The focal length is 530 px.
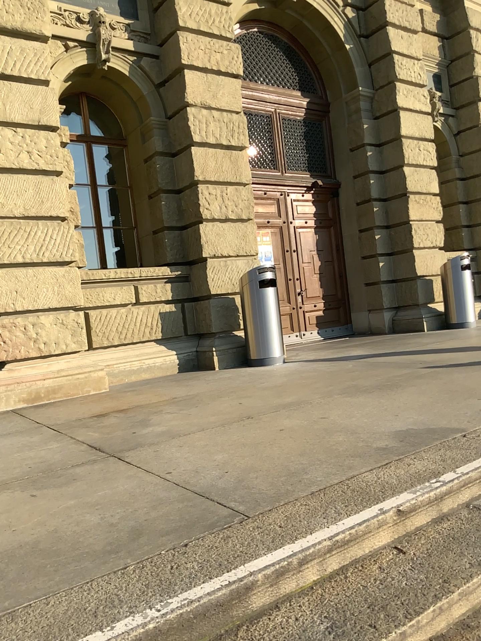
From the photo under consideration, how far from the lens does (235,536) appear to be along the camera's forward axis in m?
1.81

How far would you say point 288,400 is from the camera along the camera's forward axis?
4.13 m

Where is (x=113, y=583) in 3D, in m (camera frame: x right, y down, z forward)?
(-0.37, 0.80, 1.57)

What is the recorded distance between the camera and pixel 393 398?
3.83 m

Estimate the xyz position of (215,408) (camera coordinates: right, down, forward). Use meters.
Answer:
(-0.18, 0.73, 4.08)

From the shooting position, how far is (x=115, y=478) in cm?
257

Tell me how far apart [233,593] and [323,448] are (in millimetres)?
1260

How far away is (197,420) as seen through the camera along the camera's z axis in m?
3.67

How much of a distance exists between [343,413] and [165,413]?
1.37 m

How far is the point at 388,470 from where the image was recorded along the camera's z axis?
2.27 m

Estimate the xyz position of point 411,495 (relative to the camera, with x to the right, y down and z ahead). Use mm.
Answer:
(652, 694, 2023)

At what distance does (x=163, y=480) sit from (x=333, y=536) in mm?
947

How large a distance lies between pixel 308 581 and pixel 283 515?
0.85ft

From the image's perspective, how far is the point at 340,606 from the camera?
1.59 m

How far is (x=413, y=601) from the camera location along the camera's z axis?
159 centimetres

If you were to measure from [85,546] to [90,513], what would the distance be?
0.30 meters

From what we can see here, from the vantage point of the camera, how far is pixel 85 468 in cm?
278
